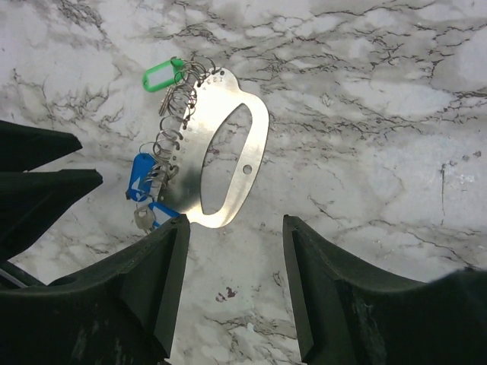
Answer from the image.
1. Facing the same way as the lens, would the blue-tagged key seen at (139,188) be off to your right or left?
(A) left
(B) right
(A) left
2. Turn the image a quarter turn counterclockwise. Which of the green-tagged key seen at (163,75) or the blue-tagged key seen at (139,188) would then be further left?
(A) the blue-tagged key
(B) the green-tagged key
(B) the green-tagged key
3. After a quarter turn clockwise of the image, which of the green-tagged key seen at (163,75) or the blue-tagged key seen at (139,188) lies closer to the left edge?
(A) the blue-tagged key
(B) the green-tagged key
(A) the blue-tagged key
